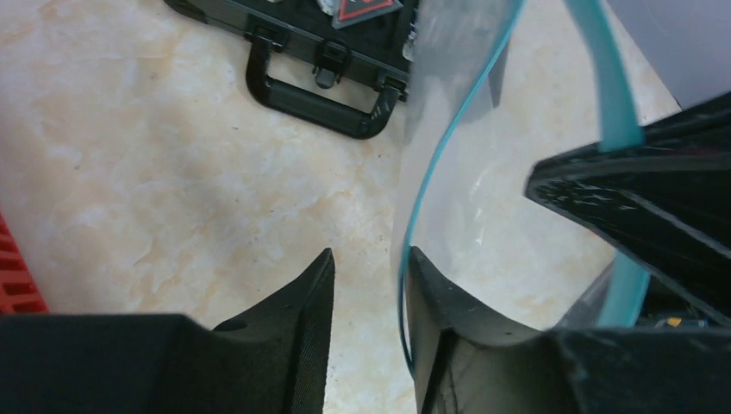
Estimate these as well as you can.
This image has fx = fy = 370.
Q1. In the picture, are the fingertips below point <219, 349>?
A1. No.

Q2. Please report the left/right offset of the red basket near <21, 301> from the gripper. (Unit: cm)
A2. Left by 23 centimetres.

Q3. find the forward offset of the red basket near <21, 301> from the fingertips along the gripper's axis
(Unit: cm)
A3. 3 centimetres.

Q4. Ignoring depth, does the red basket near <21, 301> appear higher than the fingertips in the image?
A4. No.

